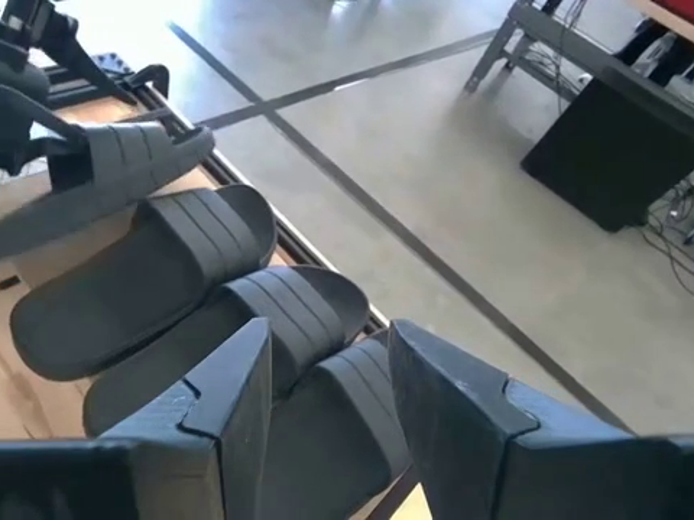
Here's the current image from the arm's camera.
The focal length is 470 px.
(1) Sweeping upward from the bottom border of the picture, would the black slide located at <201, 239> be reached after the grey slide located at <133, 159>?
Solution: no
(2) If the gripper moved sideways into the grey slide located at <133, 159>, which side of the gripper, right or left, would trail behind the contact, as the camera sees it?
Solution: right
